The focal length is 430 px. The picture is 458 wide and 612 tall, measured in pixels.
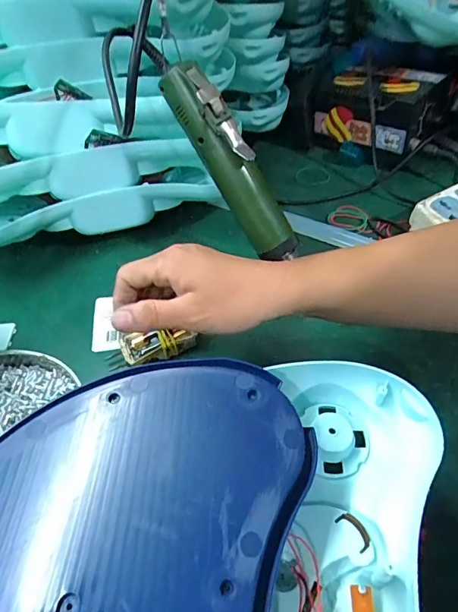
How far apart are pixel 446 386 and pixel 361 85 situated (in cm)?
36.6

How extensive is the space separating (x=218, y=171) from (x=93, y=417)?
0.236 meters

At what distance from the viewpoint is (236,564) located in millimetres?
222

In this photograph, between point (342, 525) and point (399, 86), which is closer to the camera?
point (342, 525)

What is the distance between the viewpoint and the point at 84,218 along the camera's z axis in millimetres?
468

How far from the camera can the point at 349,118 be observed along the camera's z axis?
1.777 ft

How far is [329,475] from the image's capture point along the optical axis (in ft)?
0.963

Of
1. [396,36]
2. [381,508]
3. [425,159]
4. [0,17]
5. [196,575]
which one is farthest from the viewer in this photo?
[425,159]

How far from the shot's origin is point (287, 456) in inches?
10.15

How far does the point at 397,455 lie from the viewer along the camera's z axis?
0.290 metres

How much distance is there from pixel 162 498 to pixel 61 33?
405 millimetres

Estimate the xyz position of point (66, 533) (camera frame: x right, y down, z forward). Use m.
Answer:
(-0.088, 0.123, 0.233)

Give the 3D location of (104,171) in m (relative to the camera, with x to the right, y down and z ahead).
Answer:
(-0.127, -0.138, 0.441)

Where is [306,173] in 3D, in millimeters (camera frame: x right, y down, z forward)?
(101, -172, 562)

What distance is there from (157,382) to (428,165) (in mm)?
443

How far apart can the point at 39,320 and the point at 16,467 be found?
207 mm

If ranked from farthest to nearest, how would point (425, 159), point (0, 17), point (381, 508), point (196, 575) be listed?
point (425, 159)
point (0, 17)
point (381, 508)
point (196, 575)

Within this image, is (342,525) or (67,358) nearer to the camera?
(342,525)

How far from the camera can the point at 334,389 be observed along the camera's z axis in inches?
12.72

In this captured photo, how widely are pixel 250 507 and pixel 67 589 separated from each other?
10.0cm

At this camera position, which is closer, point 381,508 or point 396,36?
point 381,508

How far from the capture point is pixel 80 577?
220mm

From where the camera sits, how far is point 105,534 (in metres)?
0.233
